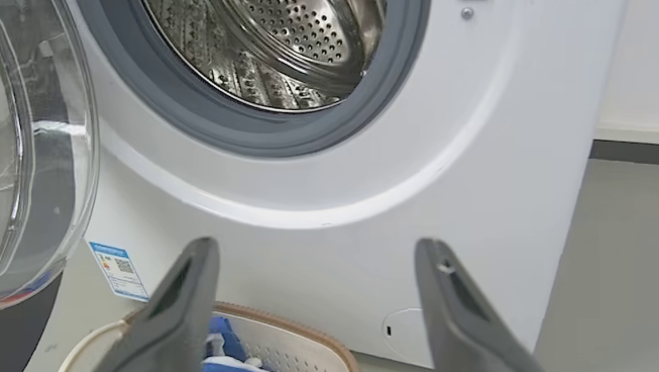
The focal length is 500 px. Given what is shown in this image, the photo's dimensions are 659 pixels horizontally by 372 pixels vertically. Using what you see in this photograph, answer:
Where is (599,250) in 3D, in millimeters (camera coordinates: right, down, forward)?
(433, 104, 819)

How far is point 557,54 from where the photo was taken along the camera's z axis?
36.1 centimetres

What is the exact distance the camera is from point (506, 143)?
1.351 feet

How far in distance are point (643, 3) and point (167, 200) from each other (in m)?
0.804

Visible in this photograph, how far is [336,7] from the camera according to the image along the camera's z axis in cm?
80.1

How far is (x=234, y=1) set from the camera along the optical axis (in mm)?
846

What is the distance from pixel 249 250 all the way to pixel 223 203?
0.064 metres

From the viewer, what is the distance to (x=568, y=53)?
35.9cm

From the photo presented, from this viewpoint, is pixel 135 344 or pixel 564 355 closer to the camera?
pixel 135 344

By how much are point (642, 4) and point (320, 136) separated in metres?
0.671

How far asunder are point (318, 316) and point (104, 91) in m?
0.363

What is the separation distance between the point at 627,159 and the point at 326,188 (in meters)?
0.748

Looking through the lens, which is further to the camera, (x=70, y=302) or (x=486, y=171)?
(x=70, y=302)

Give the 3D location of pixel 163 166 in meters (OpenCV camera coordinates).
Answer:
(-0.195, -0.023, 0.579)

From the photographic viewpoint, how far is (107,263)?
0.715 metres

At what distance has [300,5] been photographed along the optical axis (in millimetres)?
816

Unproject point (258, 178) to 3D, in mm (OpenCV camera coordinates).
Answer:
(-78, -8, 542)

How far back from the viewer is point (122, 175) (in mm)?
588

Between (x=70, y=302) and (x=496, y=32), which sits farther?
(x=70, y=302)

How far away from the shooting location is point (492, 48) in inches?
15.42

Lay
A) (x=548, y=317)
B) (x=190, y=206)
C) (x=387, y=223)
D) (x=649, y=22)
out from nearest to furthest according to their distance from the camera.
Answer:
(x=387, y=223)
(x=190, y=206)
(x=548, y=317)
(x=649, y=22)

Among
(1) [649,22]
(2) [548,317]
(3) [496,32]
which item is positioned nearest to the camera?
(3) [496,32]

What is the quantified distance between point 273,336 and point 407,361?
18.4cm
